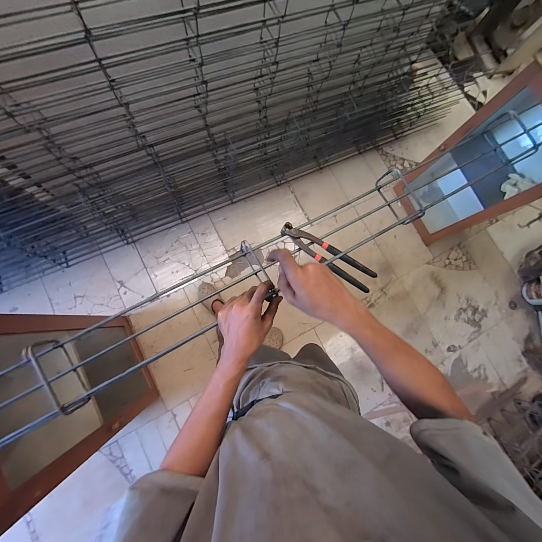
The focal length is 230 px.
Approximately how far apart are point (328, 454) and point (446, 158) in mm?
1815

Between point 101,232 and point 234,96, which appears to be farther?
point 101,232

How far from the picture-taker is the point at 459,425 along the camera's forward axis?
0.299m

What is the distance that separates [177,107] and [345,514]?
1.364m

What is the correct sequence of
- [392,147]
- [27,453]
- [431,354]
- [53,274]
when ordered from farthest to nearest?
[392,147]
[431,354]
[53,274]
[27,453]

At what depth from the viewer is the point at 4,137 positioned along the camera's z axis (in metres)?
1.016

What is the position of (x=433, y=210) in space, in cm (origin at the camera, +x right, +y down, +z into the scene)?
(125.2, -46.8, 179.4)

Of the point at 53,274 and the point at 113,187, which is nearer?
the point at 113,187

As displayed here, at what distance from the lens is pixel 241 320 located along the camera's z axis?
36.0cm

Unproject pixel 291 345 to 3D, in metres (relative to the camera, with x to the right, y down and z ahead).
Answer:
(0.128, 0.468, 1.458)

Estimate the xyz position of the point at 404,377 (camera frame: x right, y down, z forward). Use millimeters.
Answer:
(190, 151, 329)

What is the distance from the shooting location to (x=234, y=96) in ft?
3.503

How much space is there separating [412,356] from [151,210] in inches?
63.26

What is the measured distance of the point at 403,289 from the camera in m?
1.640

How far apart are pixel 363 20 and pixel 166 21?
3.161 feet

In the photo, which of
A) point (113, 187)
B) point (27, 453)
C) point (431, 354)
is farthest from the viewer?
point (431, 354)

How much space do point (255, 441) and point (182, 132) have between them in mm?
1333

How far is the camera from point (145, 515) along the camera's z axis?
9.56 inches

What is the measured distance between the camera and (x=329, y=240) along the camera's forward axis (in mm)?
1662

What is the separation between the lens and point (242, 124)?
1226mm

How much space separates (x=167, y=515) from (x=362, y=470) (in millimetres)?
212

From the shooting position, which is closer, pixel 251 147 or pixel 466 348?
pixel 251 147

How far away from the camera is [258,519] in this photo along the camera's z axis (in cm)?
20.0
